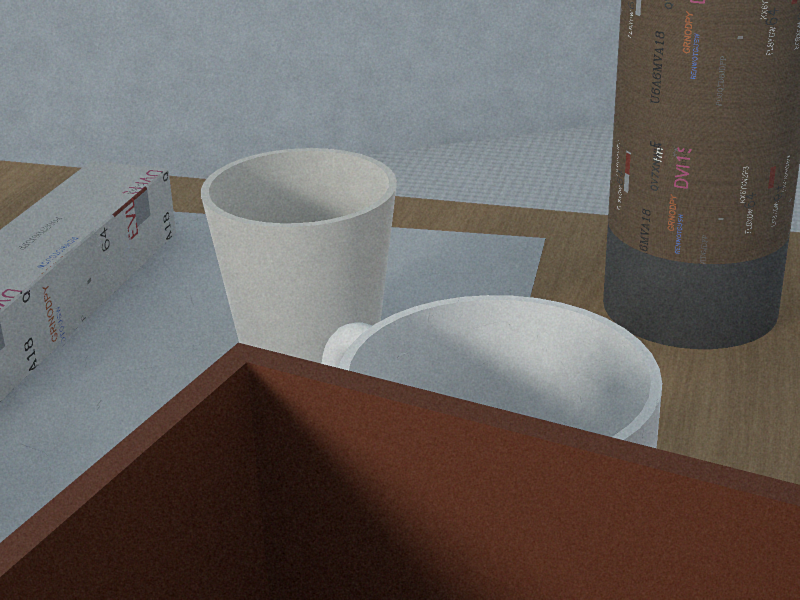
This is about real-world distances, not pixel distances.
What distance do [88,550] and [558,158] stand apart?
2830 millimetres

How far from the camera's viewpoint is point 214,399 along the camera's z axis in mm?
286

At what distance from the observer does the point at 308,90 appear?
9.701 feet

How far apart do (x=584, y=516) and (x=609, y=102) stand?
3011 millimetres

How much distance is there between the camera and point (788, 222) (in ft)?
1.700

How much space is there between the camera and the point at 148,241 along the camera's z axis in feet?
1.993

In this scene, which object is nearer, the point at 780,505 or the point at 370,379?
the point at 780,505

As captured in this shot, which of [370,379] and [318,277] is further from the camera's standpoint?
[318,277]

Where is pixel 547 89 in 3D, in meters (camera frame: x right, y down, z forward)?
(0.365, -0.521, 3.125)

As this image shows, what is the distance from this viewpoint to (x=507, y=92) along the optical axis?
309.9 cm

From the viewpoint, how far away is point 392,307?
0.563 m

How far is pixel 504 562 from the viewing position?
28.6cm

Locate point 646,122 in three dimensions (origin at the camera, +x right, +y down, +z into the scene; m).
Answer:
(0.096, -0.069, 0.494)

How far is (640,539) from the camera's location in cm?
26.5

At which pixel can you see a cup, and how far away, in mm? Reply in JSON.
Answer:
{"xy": [301, 262], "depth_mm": 455}

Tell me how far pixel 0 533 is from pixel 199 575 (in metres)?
0.163
